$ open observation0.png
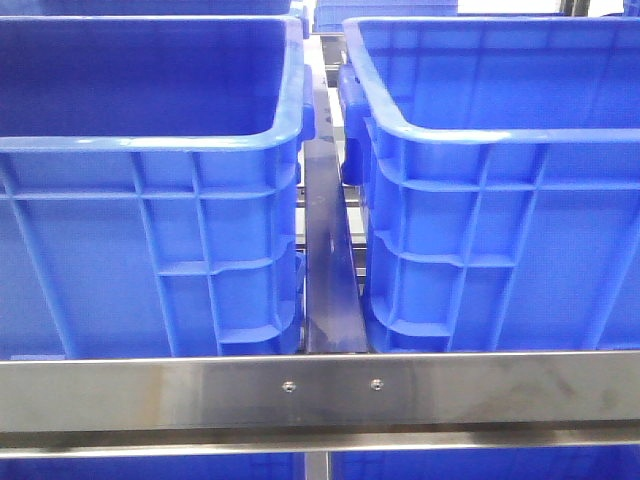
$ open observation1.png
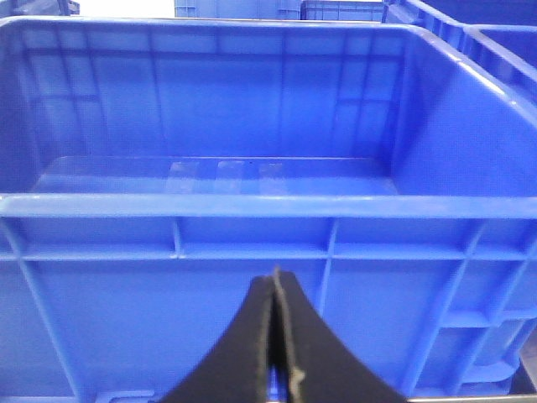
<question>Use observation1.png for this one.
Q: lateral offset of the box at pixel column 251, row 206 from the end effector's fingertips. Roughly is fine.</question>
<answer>About 8 mm to the left.</answer>
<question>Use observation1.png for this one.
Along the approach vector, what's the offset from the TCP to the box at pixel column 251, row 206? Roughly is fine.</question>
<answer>Looks like 56 mm.</answer>
